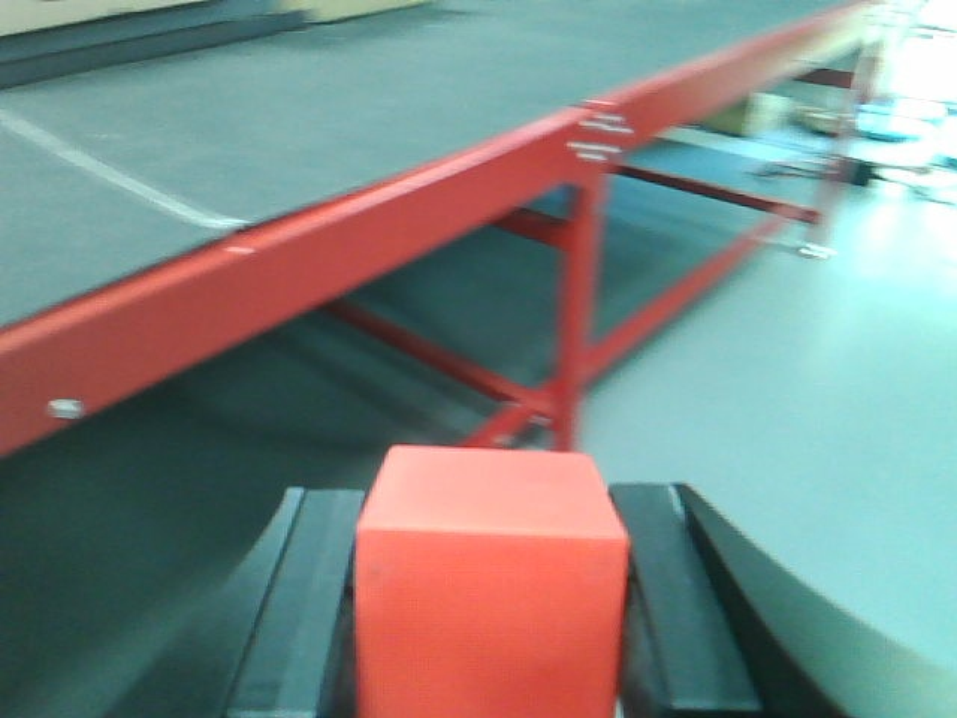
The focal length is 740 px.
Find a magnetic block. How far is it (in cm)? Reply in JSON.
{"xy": [489, 591], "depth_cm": 9.7}
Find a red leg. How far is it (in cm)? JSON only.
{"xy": [582, 299], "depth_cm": 126.1}
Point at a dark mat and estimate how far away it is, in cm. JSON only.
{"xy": [376, 105], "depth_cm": 109.7}
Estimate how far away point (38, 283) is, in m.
0.652
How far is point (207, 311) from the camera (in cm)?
70.9
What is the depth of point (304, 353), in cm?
190.9
